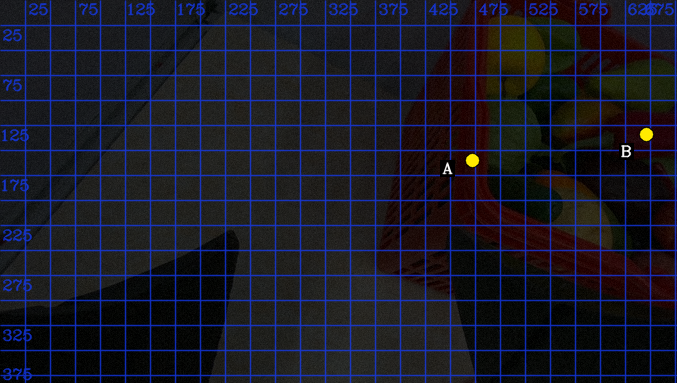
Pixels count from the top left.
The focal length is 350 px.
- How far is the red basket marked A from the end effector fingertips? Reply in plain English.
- approx 117 mm
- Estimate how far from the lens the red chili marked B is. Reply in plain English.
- About 312 mm from the camera.
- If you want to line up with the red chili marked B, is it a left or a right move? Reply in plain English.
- That's right.
